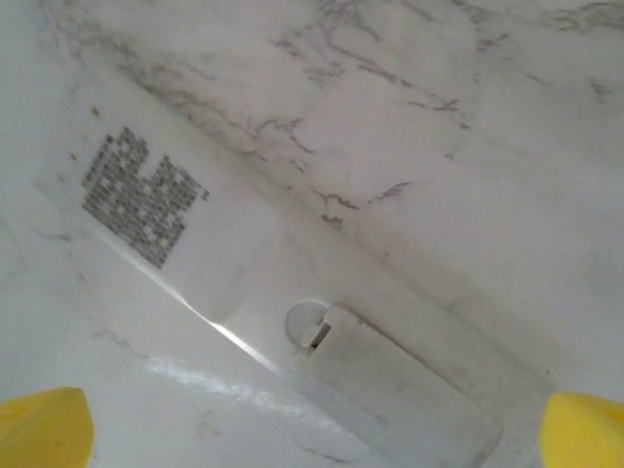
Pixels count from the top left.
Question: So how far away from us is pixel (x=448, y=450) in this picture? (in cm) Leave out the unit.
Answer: 14.5

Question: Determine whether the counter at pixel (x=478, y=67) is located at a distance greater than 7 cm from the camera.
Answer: Yes.

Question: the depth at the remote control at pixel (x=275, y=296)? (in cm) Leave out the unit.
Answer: 15.2

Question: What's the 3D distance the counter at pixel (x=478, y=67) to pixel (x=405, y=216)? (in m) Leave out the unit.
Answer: 0.049

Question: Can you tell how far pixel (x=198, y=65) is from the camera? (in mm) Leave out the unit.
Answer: 164

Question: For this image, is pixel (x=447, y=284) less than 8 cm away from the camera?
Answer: No.

